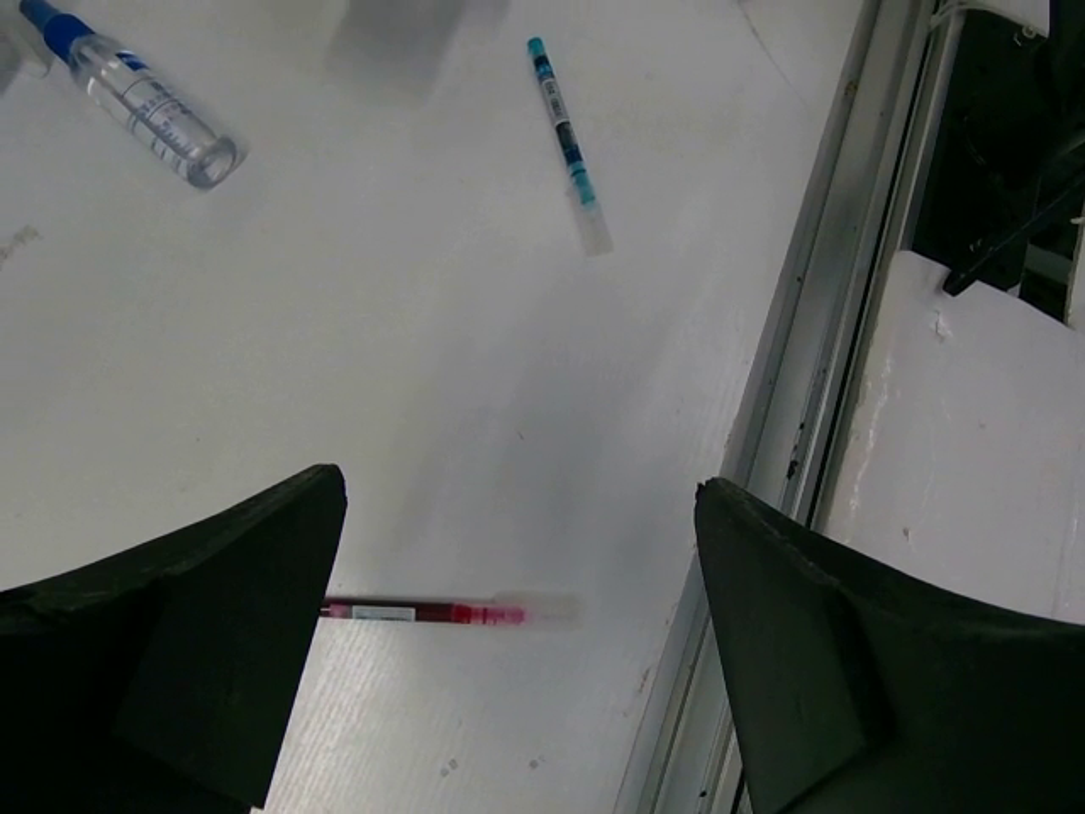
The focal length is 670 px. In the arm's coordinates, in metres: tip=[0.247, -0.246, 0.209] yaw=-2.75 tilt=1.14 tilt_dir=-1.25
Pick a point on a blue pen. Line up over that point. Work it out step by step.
Blue pen: pixel (563, 143)
Spot straight below the gripper: (474, 541)
Gap right in the image ≈ 0.043 m
Gap up in the image ≈ 0.229 m
Image right, in the arm's axes = (cos(yaw), sin(yaw)) = (cos(-2.75), sin(-2.75)) = (-0.924, -0.382)
Image up, in the arm's axes = (-sin(yaw), cos(yaw)) = (0.382, -0.924)
Move = gap right · image right + gap up · image up = 0.043 · (-0.924, -0.382) + 0.229 · (0.382, -0.924) = (0.048, -0.228) m
Target = tip + move = (0.247, -0.246) + (0.048, -0.228) = (0.295, -0.474) m
Distance to move = √(0.048² + (-0.228)²) = 0.233 m
Lined up before moving (within 0.02 m)? 0.233 ≥ 0.02, so no
